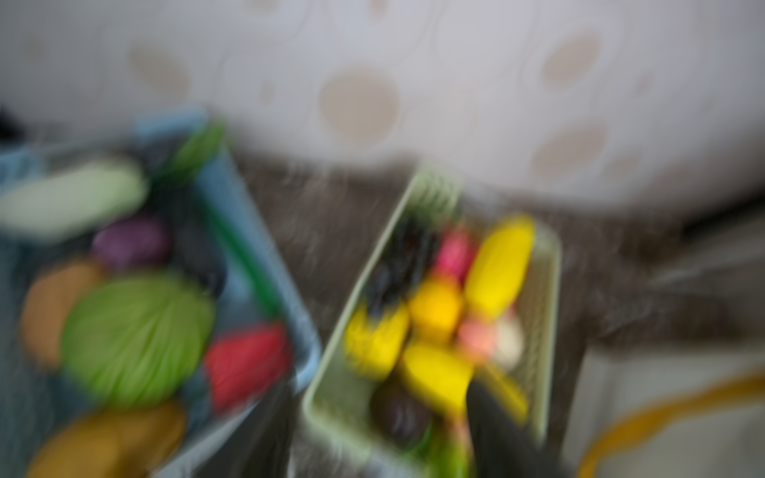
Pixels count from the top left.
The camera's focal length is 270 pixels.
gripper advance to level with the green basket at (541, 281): 218 mm
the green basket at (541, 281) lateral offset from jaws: right by 211 mm
